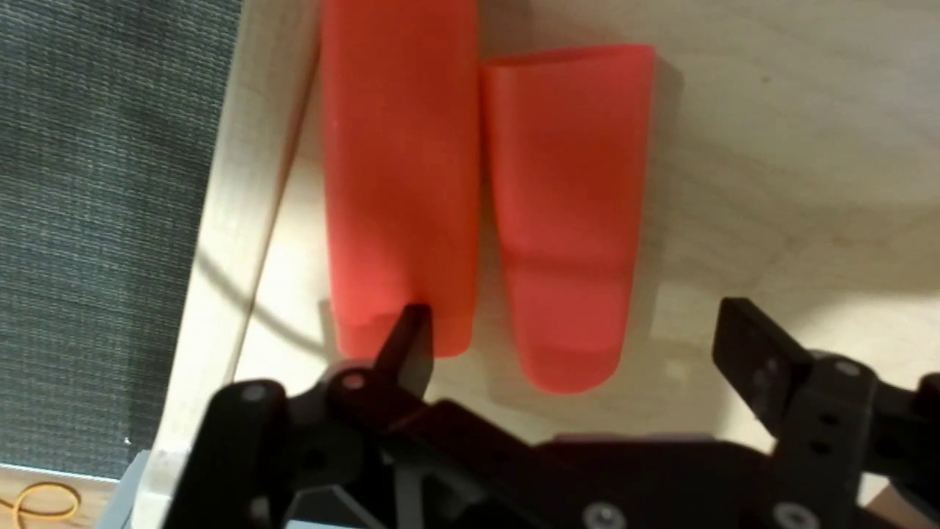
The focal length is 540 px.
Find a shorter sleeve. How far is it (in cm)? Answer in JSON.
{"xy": [573, 212], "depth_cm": 13.9}
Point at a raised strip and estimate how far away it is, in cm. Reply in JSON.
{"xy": [239, 206], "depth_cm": 15.3}
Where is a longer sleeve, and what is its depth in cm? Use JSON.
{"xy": [400, 168], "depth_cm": 13.3}
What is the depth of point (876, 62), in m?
0.151
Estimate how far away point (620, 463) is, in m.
0.090
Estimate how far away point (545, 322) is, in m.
0.155
